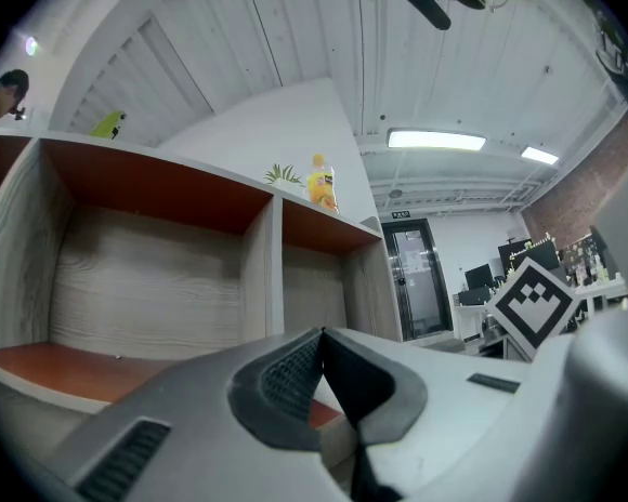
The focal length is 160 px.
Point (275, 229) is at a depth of 18 centimetres.
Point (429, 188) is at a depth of 236 centimetres.
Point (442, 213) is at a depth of 311 centimetres.
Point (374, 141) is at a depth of 166 centimetres.
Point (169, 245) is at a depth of 20 centimetres.
